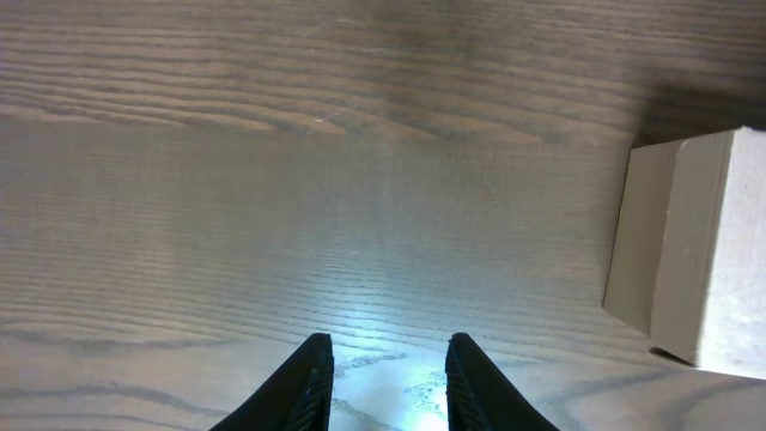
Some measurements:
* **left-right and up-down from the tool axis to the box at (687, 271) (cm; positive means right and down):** (18, 6)
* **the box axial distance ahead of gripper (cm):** 12
